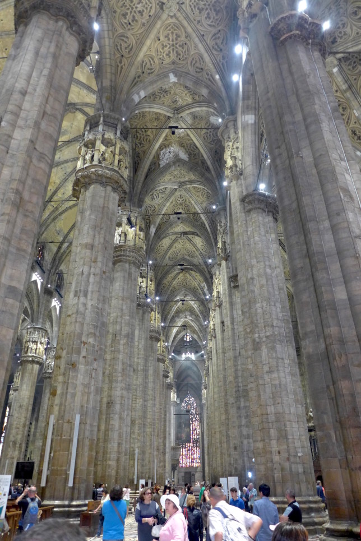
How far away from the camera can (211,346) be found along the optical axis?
31.1 metres

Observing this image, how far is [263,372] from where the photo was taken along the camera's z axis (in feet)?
36.0

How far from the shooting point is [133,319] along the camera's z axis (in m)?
17.4

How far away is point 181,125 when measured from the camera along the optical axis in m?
21.5

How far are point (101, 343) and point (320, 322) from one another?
6907mm

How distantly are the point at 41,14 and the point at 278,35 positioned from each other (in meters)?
5.12

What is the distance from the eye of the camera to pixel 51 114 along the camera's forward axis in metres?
7.42

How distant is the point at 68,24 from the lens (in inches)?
331

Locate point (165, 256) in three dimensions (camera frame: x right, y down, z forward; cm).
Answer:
(-122, -115, 3209)

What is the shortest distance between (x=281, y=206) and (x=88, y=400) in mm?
6979

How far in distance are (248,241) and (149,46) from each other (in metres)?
10.8

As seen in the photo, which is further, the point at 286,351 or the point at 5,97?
the point at 286,351

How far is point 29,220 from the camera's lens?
651 cm

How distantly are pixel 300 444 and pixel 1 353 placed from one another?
25.9ft

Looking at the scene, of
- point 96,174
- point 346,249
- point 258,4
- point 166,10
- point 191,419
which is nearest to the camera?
point 346,249

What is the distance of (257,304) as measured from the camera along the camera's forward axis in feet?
39.2

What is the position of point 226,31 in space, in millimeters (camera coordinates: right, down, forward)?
(1991, -10408, 17047)

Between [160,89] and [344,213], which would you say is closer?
[344,213]

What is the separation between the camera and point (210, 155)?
73.0 feet

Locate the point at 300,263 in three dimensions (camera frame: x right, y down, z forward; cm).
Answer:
(214, -12, 699)

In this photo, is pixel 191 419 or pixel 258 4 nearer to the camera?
pixel 258 4

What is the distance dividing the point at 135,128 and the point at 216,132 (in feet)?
14.5

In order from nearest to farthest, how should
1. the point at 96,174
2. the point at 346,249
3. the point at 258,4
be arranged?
the point at 346,249, the point at 258,4, the point at 96,174
